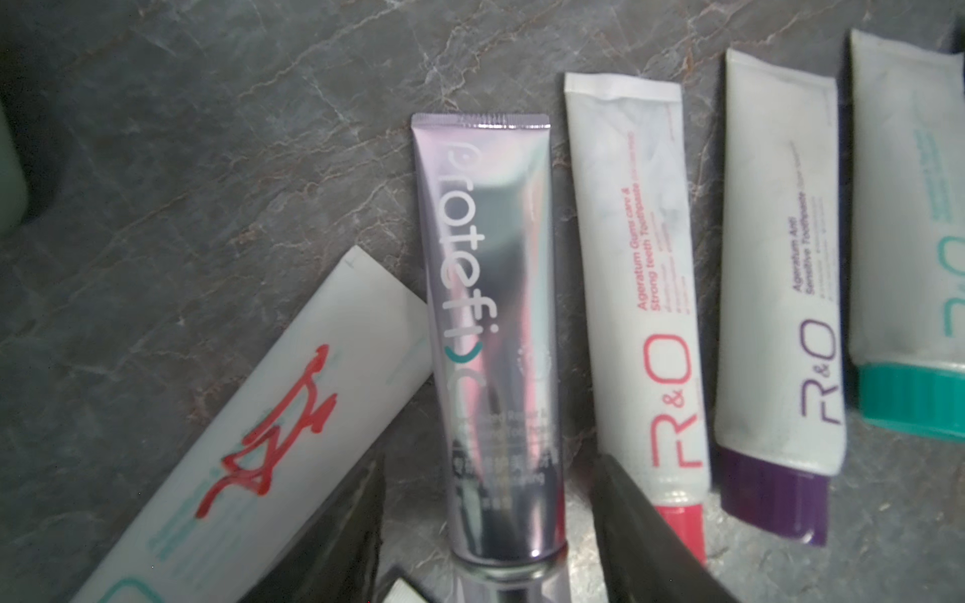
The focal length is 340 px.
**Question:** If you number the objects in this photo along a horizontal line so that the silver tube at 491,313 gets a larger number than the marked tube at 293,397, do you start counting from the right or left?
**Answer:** left

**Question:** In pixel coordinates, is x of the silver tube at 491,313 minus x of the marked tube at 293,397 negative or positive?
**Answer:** positive

